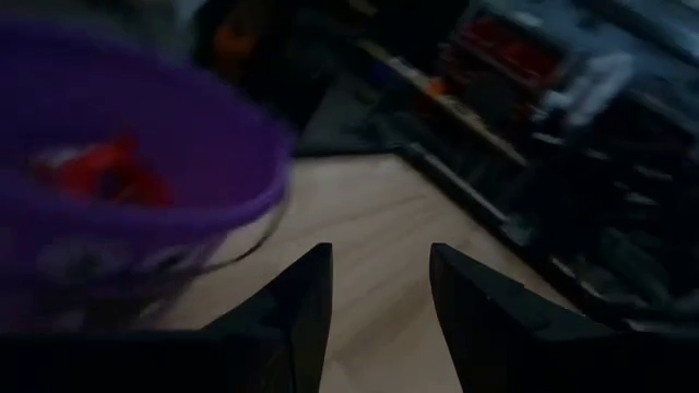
Input: If the gripper were to line up with the purple bucket at column 208, row 158, would it shift left or right? Answer in a sentence.
Output: To center on the purple bucket at column 208, row 158, the arm must translate left.
Input: In the direction the gripper is pointing, how far off is the purple bucket at column 208, row 158? Answer in a sentence.
Output: Projected onto the approach axis, the distance from the fingertips to the purple bucket at column 208, row 158 comes to 0.142m.
